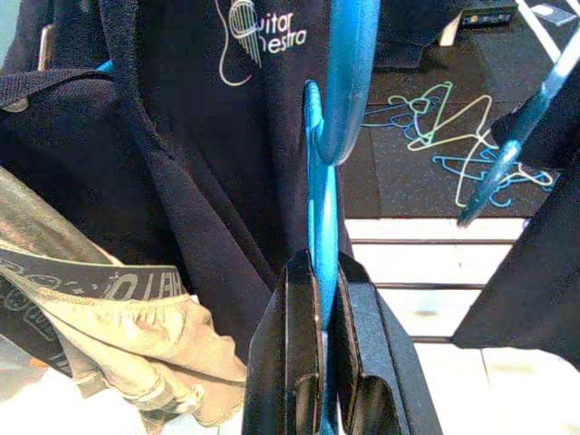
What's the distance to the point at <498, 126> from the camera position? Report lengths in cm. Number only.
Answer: 41.5
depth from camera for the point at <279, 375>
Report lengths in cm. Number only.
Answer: 6.6
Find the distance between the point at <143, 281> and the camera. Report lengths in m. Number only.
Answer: 0.250
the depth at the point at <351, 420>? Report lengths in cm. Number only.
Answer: 7.2
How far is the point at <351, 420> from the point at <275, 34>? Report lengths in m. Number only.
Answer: 0.189
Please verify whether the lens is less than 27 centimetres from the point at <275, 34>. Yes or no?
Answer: yes
